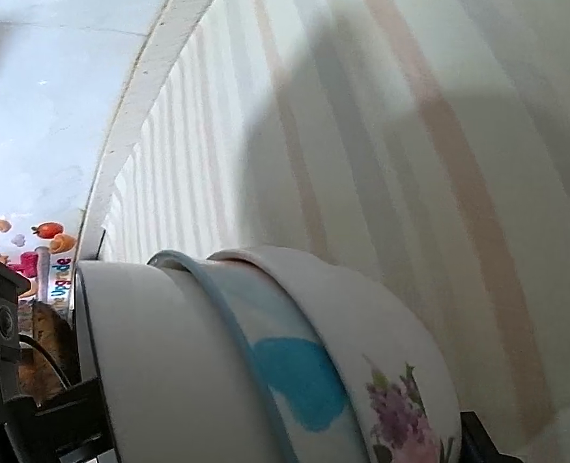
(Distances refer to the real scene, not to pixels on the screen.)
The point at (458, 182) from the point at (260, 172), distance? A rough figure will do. Straight-line distance, the point at (458, 182) to the point at (260, 172): 140 millimetres.
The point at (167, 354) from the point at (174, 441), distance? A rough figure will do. Straight-line distance, the point at (167, 354) to the point at (174, 441): 16 millimetres.
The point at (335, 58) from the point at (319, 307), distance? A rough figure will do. Straight-line distance, the point at (335, 58) to the point at (319, 307): 161 millimetres.
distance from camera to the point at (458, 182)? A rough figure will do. The camera sees the point at (458, 182) at a depth of 140 millimetres.
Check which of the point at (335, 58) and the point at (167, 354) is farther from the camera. Of the point at (335, 58) and the point at (167, 354), the one sitting further away is the point at (335, 58).
